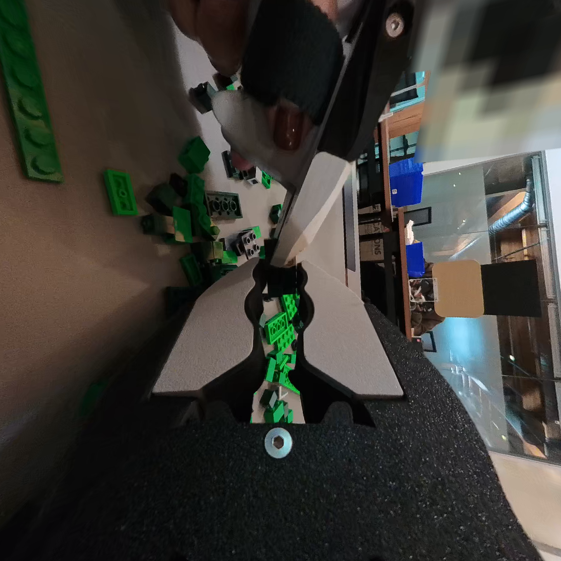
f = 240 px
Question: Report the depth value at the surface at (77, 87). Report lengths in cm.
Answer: 8.3 centimetres

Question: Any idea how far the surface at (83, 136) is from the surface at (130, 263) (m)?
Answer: 0.047 metres

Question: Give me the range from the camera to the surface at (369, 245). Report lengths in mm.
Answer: 3952 millimetres

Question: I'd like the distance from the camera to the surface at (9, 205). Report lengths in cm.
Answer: 6.7 centimetres

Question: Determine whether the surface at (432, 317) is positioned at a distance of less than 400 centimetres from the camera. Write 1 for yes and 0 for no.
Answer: 1

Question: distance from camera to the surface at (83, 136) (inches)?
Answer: 3.3 inches

